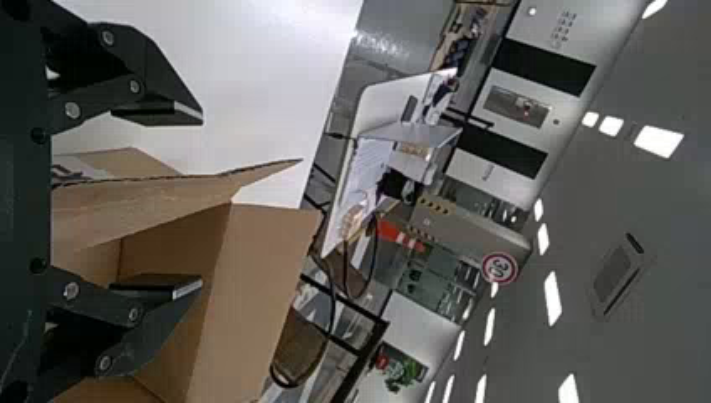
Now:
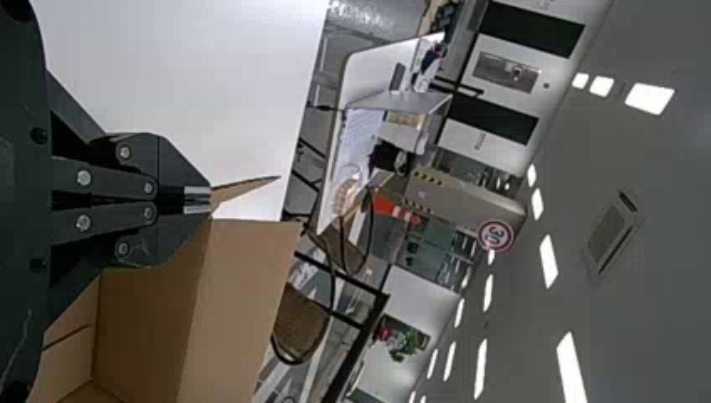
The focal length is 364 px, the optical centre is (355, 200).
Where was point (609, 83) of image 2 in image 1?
[618, 123]
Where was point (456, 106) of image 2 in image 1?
[466, 137]
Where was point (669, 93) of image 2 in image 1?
[679, 137]
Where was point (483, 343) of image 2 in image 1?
[483, 378]
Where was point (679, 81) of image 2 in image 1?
[688, 126]
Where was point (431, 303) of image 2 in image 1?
[431, 333]
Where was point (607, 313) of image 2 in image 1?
[612, 356]
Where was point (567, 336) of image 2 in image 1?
[569, 379]
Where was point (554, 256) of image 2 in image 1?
[558, 293]
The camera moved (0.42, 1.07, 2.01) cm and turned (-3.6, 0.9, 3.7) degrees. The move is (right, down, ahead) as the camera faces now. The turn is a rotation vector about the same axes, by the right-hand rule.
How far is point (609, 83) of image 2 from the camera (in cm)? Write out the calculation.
Same point in image 1: (618, 123)
Lens distortion: small
Without the rotation = (618, 123) rotated by (3.6, -0.9, -3.7) degrees = (607, 83)
Parallax in x = 607 − 609 = -2 px, too small to triangulate
Depth ≈ 587.3 cm
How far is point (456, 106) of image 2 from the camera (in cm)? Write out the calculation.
Same point in image 1: (466, 137)
Lens distortion: small
Without the rotation = (466, 137) rotated by (3.6, -0.9, -3.7) degrees = (456, 107)
Parallax in y = 107 − 106 = 1 px, too small to triangulate
Depth ≈ 1031.2 cm
